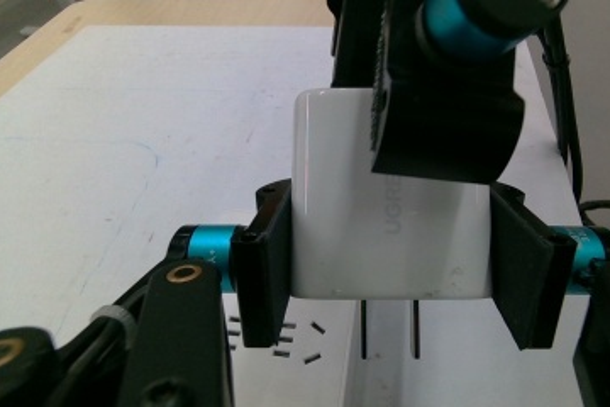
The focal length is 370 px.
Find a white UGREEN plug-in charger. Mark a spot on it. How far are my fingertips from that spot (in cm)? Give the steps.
Where the fingertips would meet: pixel (383, 227), depth ≈ 11.4 cm
White UGREEN plug-in charger: pixel (390, 231), depth ≈ 8.0 cm
Ahead = object depth − fingertip depth = 8.0 − 11.4 = -3.4 cm
Right of the fingertips ≈ -0.1 cm
Down from the fingertips ≈ -0.1 cm
Distance = √(ahead² + right² + down²) = √((-3.4)² + (-0.1)² + (-0.1)²) = 3.4 cm
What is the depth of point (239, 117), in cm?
31.0
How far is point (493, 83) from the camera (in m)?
0.074
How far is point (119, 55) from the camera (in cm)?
38.6
